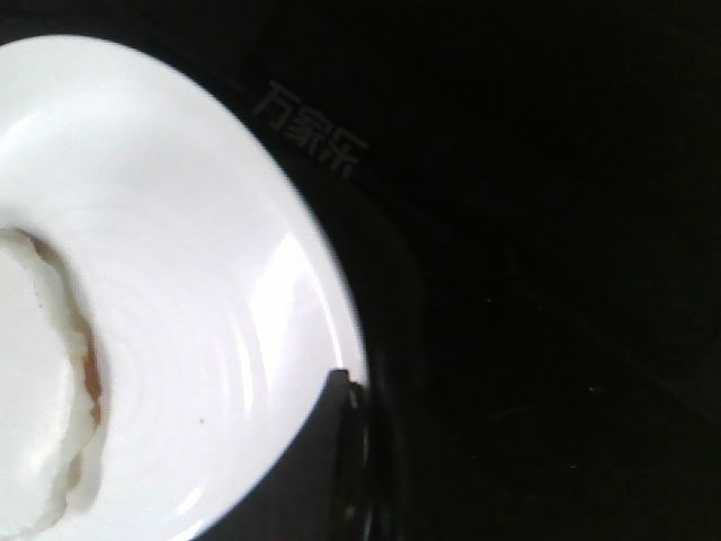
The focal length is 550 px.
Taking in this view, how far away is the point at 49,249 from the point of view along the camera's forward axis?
0.530 ft

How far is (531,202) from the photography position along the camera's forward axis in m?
0.19

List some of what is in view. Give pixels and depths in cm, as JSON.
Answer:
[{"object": "plate", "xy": [190, 283], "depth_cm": 14.8}, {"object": "egg", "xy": [29, 384], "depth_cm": 16.1}]

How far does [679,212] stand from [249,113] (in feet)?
0.49

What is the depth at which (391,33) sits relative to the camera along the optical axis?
19.7 centimetres

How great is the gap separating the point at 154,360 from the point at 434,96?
125mm

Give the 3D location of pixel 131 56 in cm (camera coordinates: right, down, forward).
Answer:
(-5.4, -4.8, 13.5)

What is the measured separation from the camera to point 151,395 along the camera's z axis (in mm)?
153

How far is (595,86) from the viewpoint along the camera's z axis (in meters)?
0.18

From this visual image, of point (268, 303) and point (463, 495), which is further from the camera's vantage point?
point (268, 303)

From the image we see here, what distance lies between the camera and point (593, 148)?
0.609ft

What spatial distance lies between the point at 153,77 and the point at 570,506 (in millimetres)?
176

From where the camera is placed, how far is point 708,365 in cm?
18.1

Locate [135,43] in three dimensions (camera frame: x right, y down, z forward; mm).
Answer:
(-86, -83, 217)

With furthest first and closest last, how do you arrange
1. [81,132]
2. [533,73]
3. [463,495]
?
1. [533,73]
2. [81,132]
3. [463,495]

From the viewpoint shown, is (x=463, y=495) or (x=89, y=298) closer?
(x=463, y=495)

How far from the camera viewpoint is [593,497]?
183 millimetres

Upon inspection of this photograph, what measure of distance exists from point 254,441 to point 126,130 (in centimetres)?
8.8
